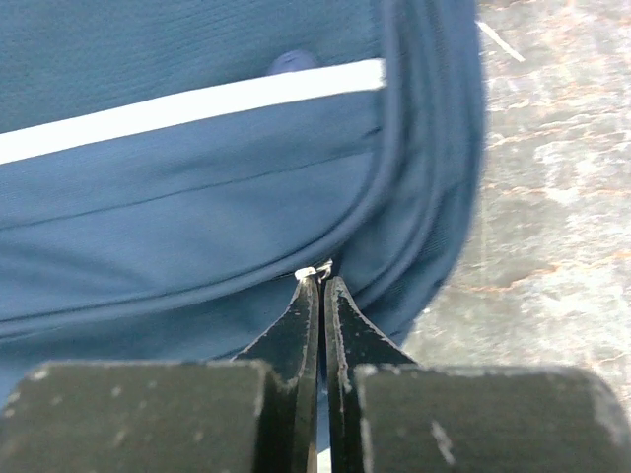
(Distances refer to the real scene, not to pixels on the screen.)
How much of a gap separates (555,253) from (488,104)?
103mm

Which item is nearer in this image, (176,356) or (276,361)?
(276,361)

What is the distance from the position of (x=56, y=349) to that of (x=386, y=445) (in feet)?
0.569

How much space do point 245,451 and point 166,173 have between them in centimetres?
14.4

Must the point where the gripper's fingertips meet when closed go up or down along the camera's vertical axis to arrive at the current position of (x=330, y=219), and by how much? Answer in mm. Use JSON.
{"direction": "up", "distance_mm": 24}

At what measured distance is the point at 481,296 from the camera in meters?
0.246

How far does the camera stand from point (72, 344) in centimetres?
16.5

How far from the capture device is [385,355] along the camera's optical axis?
0.081 m

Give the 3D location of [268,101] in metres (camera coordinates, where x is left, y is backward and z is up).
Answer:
(0.018, -0.162, 0.051)

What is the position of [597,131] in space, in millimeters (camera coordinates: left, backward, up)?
(-184, -269, 68)

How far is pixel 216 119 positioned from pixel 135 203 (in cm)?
4.4

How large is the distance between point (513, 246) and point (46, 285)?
0.783 ft

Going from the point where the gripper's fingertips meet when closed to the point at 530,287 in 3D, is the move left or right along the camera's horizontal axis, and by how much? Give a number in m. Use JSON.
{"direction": "right", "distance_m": 0.125}

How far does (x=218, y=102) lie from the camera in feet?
0.535

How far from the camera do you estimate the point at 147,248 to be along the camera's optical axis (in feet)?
0.509

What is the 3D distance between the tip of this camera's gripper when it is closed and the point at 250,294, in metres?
0.029

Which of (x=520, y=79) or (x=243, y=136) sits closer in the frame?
(x=243, y=136)

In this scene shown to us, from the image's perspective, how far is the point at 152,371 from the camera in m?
0.035

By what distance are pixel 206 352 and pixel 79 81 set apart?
121 mm

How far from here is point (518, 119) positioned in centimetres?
27.0

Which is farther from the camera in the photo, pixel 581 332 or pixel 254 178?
pixel 581 332

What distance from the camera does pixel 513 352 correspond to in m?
0.240

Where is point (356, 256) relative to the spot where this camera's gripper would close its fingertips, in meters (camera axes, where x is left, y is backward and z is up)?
(-0.013, -0.016, 0.009)

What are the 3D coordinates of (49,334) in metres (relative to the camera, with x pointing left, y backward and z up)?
(0.102, -0.166, -0.038)

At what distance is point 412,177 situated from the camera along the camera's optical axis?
0.175m

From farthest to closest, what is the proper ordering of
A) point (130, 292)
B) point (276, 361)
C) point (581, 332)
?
point (581, 332), point (130, 292), point (276, 361)

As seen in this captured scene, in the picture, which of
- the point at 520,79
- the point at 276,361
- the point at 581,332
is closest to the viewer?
the point at 276,361
